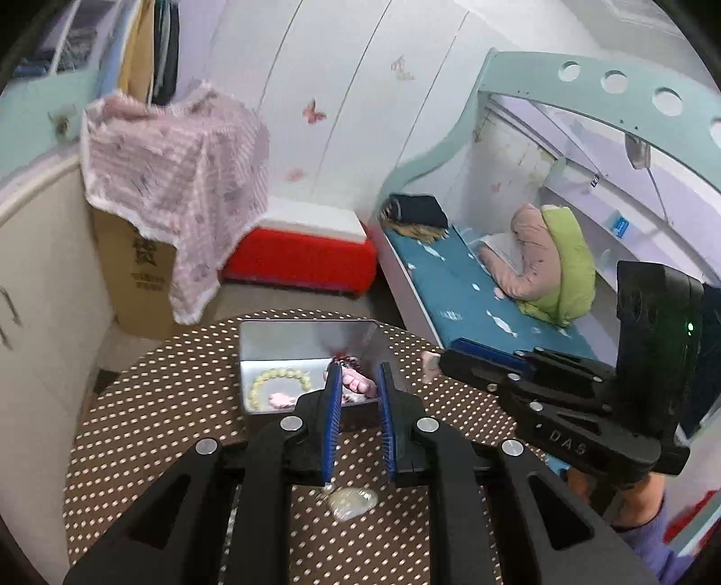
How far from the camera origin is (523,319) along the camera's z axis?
3.999 ft

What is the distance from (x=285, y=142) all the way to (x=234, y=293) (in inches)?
32.39

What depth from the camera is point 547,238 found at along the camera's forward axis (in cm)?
119.4

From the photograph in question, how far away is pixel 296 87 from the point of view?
1.040m

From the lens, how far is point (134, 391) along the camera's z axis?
0.659 ft

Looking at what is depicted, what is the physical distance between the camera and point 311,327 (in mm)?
273

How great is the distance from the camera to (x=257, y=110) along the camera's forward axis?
1.074 meters

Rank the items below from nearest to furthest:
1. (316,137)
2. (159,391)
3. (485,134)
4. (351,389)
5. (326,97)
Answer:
(159,391) < (351,389) < (326,97) < (316,137) < (485,134)

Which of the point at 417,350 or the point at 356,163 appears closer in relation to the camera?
the point at 417,350

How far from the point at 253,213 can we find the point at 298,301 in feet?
1.695

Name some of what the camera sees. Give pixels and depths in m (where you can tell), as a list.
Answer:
- dotted table (171, 405): 0.212 m
- pale bead bracelet (280, 385)
- pale stone pendant (354, 502): 0.199 m
- box (307, 347): 0.294 m

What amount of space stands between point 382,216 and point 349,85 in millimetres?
755

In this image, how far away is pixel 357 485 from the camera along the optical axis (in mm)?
221

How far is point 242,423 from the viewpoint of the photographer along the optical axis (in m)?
0.231

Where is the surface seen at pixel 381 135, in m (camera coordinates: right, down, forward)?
(0.108, -0.896, 1.303)

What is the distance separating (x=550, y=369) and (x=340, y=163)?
4.859 ft

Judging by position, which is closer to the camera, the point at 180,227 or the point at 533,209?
the point at 180,227

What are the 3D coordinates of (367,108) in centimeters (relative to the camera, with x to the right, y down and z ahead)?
(2.7, -99.7, 118.6)
